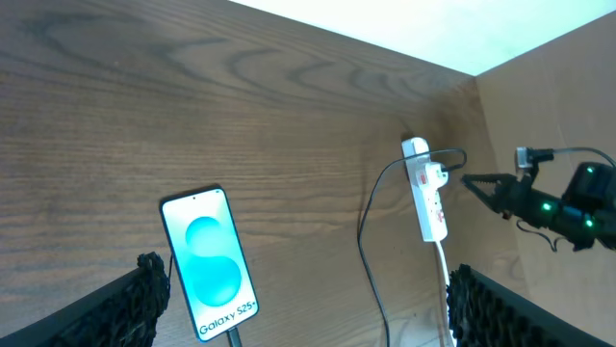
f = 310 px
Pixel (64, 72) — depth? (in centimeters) 30.9
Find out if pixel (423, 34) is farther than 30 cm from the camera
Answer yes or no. yes
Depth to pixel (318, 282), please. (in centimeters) 44.1
